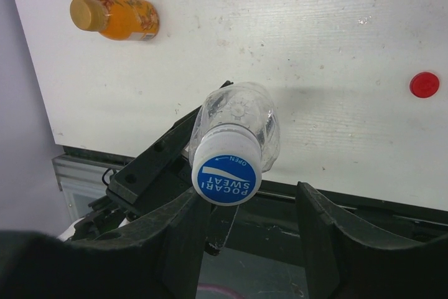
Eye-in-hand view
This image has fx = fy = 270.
> From the camera's view, which side of the orange bottle at column 124, row 18 should I push, left or right, to slide it away from the red cap at column 423, row 84?
Right
> Is the gripper's right side, from the camera's view, the side facing the red cap at column 423, row 84?
Yes
